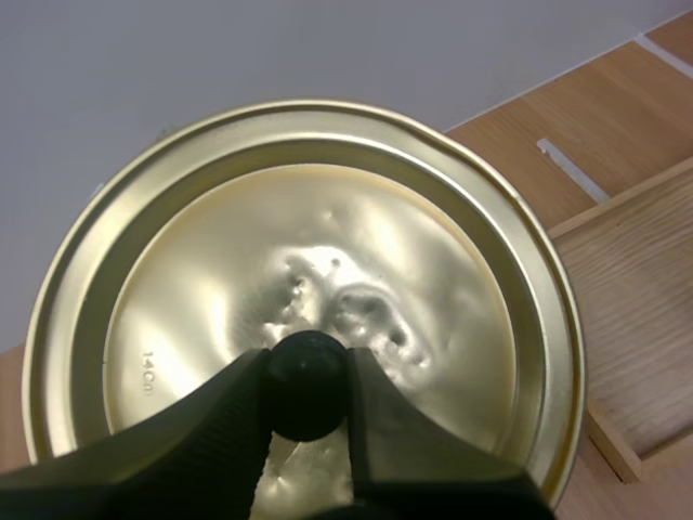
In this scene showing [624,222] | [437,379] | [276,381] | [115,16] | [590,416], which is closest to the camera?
[276,381]

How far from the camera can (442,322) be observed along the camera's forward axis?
152 mm

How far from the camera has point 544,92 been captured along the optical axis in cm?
42.1

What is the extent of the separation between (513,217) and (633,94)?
0.357 metres

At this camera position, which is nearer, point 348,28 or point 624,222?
point 348,28

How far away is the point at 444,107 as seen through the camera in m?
0.388

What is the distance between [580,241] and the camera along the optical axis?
12.94 inches

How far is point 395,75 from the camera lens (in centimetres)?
32.9

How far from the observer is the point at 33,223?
288mm

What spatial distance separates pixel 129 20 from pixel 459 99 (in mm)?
276

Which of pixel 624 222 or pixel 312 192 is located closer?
pixel 312 192

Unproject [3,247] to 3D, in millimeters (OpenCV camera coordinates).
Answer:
(-247, -8, 293)

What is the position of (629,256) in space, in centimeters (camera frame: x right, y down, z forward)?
(20.9, -0.2, 31.6)

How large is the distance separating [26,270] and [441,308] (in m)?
0.328

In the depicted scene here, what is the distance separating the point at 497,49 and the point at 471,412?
1.065ft

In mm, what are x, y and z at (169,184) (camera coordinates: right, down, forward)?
(-66, -27, 150)

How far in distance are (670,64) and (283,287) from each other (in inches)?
18.48

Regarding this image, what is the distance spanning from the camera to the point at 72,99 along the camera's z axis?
9.21 inches

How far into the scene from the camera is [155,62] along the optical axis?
0.238m

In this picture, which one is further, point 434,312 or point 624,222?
point 624,222

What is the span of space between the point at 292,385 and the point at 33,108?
0.230 metres

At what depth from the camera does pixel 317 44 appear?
27.7cm

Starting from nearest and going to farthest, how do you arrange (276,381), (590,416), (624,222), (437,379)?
1. (276,381)
2. (437,379)
3. (590,416)
4. (624,222)
